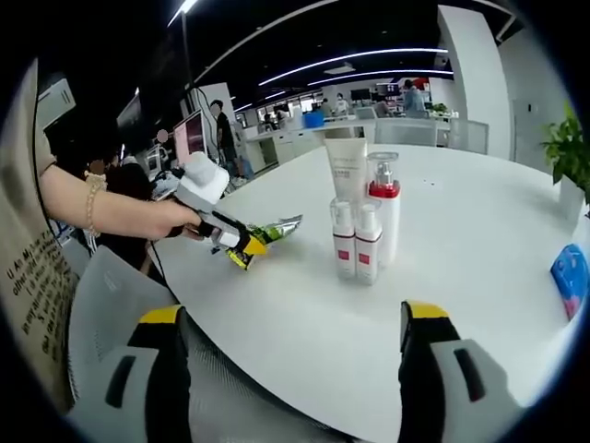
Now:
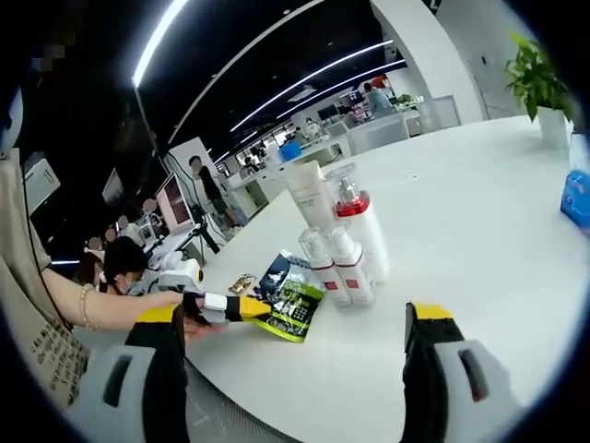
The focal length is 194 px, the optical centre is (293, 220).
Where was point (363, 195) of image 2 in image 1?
[396, 184]
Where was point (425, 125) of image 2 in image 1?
[452, 141]
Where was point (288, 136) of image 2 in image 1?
[314, 104]
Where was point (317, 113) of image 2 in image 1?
[350, 92]
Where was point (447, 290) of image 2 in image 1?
[439, 292]
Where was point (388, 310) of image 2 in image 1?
[385, 293]
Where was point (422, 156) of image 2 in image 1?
[444, 168]
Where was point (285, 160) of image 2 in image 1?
[306, 126]
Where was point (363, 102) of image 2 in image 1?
[398, 97]
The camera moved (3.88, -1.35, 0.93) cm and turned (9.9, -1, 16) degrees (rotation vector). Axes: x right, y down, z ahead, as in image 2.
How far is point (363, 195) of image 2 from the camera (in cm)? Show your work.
In image 1: (396, 184)
Lens distortion: too large to triangulate
Depth by eye: about 21.0 cm
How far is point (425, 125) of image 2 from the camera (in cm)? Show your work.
In image 1: (452, 141)
Lens distortion: too large to triangulate
Depth by eye: about 132.1 cm
